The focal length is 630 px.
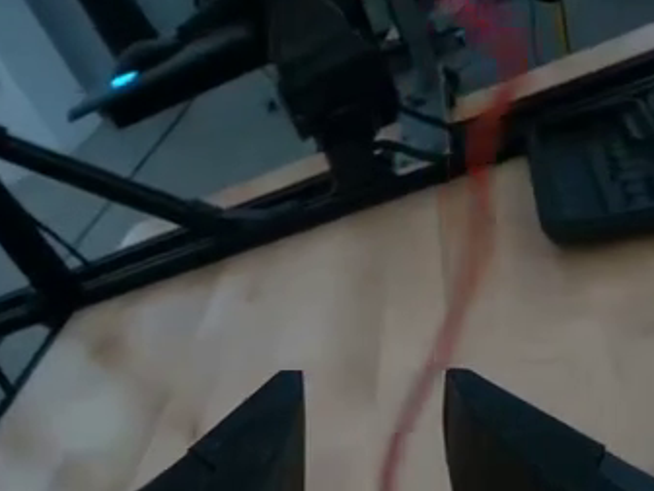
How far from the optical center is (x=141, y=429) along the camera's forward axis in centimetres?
45.2

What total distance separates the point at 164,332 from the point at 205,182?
2.95m

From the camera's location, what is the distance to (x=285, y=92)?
1.757 feet

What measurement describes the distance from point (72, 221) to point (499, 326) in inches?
150.47

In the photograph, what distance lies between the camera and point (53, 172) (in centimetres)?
61.7

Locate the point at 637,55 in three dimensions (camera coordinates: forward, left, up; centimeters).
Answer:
(55.8, -26.7, 16.3)

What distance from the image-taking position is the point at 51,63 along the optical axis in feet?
16.74

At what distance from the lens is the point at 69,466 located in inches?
17.79

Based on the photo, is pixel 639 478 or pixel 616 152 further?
pixel 616 152

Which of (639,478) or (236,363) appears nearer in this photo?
(639,478)

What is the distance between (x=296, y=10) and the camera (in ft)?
1.76

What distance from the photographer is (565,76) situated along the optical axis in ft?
2.02

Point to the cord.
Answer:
(415, 400)

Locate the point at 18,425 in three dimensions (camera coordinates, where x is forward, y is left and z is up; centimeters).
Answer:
(53.6, 27.0, -15.7)

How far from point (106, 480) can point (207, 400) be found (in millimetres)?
86

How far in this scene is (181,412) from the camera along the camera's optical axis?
0.45 meters

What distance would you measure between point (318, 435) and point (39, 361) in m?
0.38

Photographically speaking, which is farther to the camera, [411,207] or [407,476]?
[411,207]
